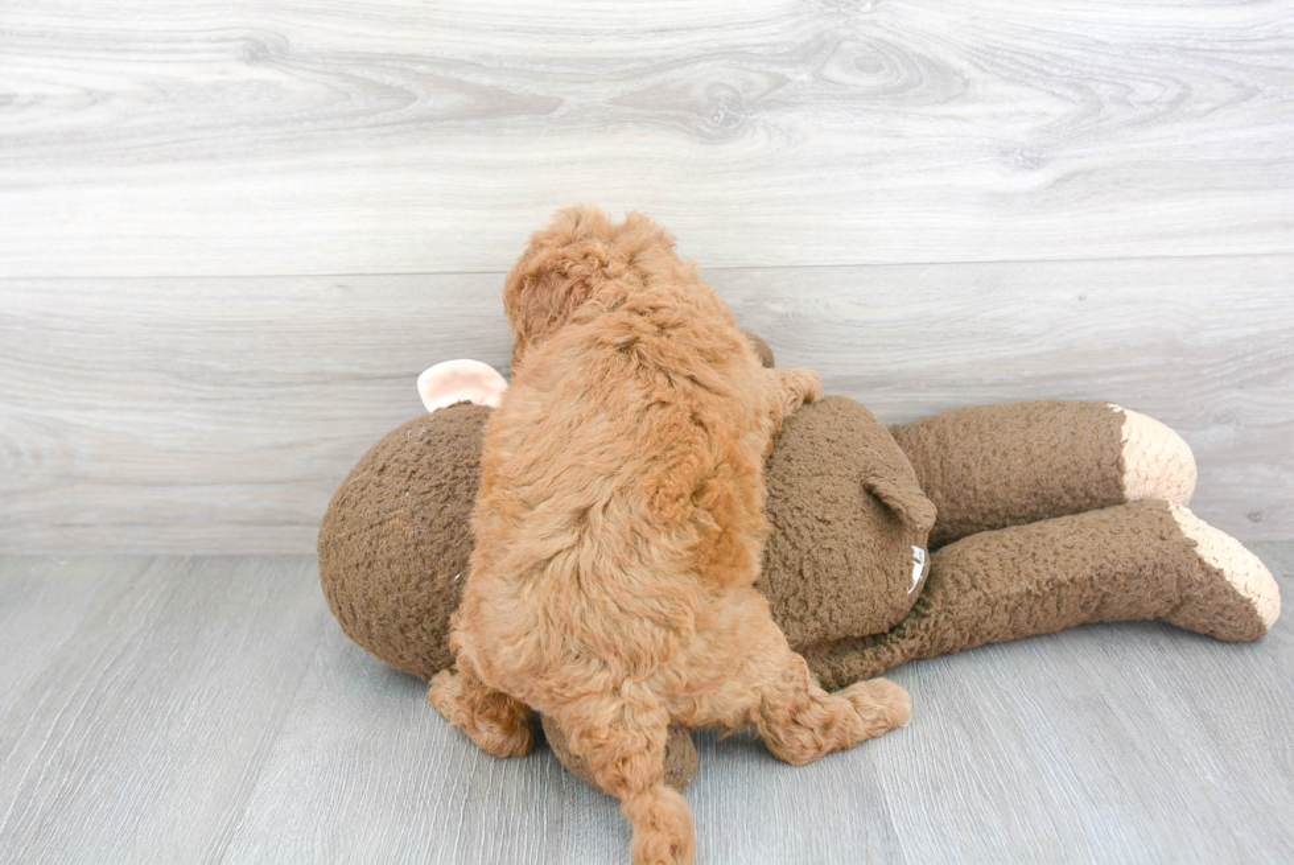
the stuffed animal len ... 54.0 cm.
the stuffed animal measured width ... 17.1 cm.
